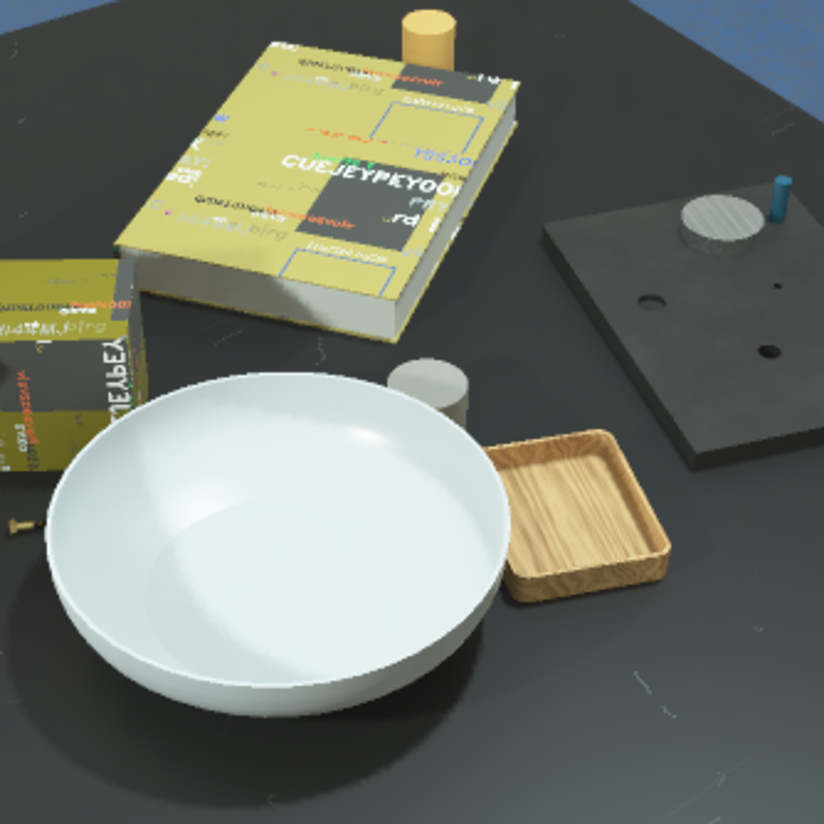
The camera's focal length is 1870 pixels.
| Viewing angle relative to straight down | 51 degrees |
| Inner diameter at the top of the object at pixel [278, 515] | 184 mm |
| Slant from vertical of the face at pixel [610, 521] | 90 degrees |
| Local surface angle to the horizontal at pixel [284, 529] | 0 degrees |
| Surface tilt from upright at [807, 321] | 90 degrees |
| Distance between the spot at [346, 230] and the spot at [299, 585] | 236 mm |
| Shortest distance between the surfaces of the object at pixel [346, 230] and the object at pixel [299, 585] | 92 mm |
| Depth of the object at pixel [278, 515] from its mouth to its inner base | 42 mm |
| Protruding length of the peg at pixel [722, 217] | 10 mm |
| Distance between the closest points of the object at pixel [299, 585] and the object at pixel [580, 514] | 12 mm |
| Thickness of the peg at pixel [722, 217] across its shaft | 42 mm |
